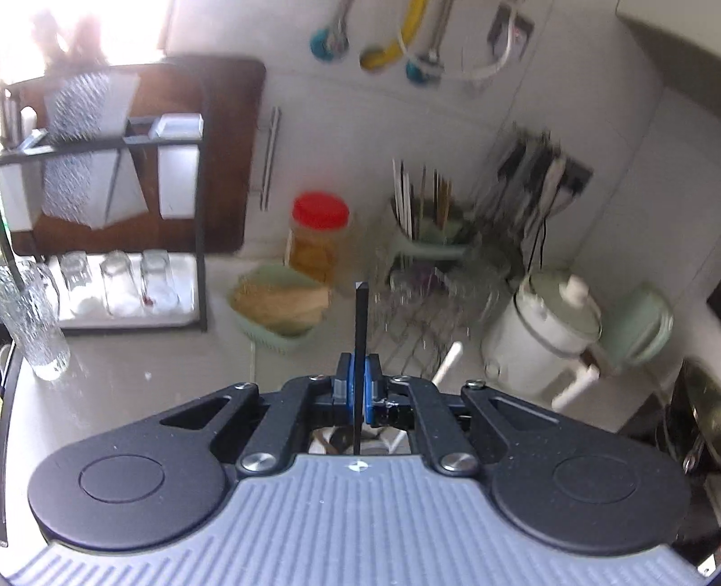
What's the distance to the spot at (280, 99) from the camera position? In centimeters, please. Number only.
44.0

Of the spot at (373, 255) and the spot at (150, 49), is the latter farther from the camera? (yes/no)
No.

How far do you reckon the spot at (280, 99) is from the spot at (603, 309)? In centimeters, please. Number only.
114.8

How far is the spot at (520, 13) from where the picture was taken? In centimeters, please. Number only.
41.5

Depth of the spot at (468, 287) from the viewer? In centimeters, please. Number only.
53.8

is the spot at (248, 319) more distant from the lens than the spot at (603, 309)
(yes/no)
No.

